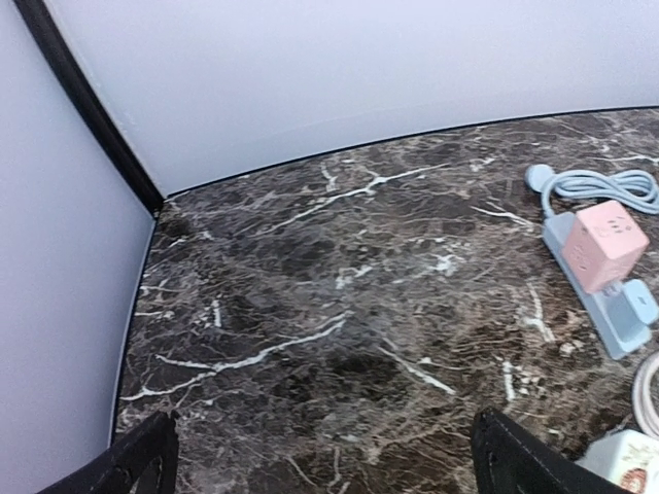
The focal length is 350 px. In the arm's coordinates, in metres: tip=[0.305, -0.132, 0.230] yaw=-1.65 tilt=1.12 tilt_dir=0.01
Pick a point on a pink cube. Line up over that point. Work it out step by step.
Pink cube: pixel (604, 244)
Going straight down, the gripper lands at: (374, 473)
Error right in the image ~ 0.227 m
Error up in the image ~ 0.138 m
Image right, in the arm's axes = (cos(yaw), sin(yaw)) = (cos(-1.65), sin(-1.65)) = (-0.079, -0.997)
Image up, in the arm's axes = (-sin(yaw), cos(yaw)) = (0.997, -0.079)
Move = error right * image right + error up * image up = 0.227 * (-0.079, -0.997) + 0.138 * (0.997, -0.079) = (0.120, -0.237) m
Target = tip + move = (0.305, -0.132) + (0.120, -0.237) = (0.425, -0.369) m
Distance to move = sqrt(0.120**2 + (-0.237)**2) = 0.266 m
Already lined up (within 0.02 m)? 0.266 >= 0.02, so no
